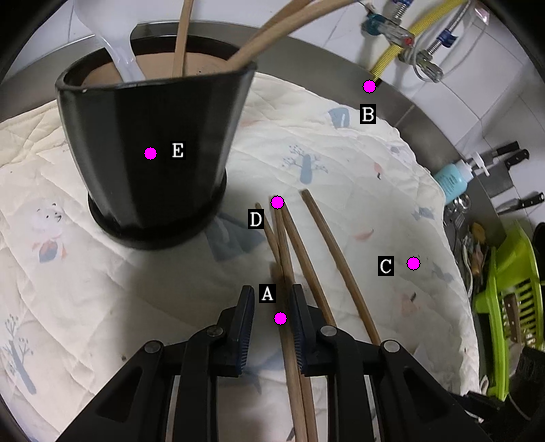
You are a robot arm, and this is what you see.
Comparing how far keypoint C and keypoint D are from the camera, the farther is keypoint C.
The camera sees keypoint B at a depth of 10.8 inches.
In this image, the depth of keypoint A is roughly 5.3 inches.
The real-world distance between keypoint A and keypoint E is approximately 4.9 inches.
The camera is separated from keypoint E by 2.6 inches.
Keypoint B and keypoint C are 12.2 inches apart.
